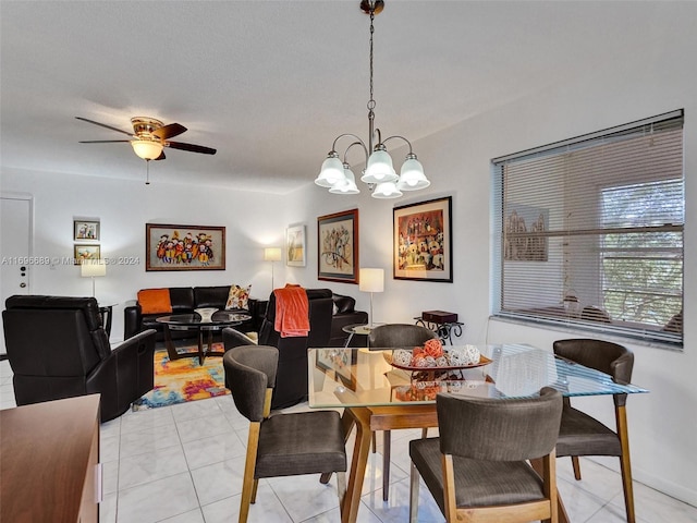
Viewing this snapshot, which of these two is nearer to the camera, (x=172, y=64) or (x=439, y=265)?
(x=172, y=64)

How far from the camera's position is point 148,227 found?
596 cm

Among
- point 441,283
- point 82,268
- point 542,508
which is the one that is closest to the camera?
point 542,508

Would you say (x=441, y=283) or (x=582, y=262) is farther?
(x=441, y=283)

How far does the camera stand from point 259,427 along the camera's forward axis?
167 centimetres

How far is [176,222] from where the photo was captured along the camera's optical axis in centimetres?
619

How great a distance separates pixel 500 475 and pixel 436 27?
220 cm

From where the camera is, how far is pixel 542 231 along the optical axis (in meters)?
2.86

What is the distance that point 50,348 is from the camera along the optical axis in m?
2.61

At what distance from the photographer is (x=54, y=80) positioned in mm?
2605

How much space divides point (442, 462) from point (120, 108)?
3443mm

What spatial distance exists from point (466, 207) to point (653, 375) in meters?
1.82

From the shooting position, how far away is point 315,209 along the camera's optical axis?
19.9ft

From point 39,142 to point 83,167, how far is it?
1.09 meters

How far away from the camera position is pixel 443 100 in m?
2.99

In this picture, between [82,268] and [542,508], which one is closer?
[542,508]

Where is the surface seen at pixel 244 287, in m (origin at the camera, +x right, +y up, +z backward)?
(-1.87, -0.46, -6.71)

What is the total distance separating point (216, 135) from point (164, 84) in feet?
3.76

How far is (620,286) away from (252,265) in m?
5.68

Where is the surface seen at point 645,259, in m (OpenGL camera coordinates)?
(1.81, 0.01, -2.28)

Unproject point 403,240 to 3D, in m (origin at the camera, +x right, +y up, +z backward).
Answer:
(0.61, 0.23, -4.11)

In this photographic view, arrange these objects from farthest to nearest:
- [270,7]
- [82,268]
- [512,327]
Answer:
[82,268] → [512,327] → [270,7]

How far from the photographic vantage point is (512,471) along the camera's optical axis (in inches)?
59.0
